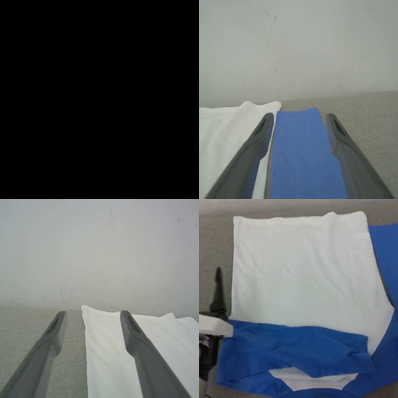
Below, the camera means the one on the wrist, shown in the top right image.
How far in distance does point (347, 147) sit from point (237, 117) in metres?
0.316

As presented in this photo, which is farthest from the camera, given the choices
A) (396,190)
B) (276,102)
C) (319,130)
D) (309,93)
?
(309,93)

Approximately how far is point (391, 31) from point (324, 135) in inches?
16.43

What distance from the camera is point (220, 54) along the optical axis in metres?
0.454

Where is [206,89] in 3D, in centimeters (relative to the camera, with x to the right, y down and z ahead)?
(-34.4, -3.6, 51.8)

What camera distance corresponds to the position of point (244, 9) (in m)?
0.396

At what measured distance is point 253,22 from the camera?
41.4 centimetres

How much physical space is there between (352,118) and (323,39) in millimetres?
272

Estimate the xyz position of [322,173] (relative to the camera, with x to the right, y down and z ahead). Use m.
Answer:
(0.037, 0.115, 0.202)

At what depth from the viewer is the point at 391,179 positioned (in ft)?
0.625

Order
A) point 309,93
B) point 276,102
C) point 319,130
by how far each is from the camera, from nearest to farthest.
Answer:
point 319,130, point 276,102, point 309,93

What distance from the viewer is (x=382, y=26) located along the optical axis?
0.431 m

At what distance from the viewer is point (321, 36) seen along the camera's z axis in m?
0.441

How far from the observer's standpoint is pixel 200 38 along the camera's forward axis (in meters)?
0.425

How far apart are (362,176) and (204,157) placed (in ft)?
0.911

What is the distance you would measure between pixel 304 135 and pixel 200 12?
0.443m

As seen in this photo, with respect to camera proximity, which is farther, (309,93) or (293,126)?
(309,93)

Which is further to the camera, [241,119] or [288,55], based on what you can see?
[288,55]

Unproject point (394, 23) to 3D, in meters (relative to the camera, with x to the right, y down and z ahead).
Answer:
(0.302, -0.238, 0.427)

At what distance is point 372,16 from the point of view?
417 mm

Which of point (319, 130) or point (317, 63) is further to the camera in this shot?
point (317, 63)

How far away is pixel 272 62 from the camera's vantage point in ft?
1.571

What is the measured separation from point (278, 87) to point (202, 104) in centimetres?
32.0
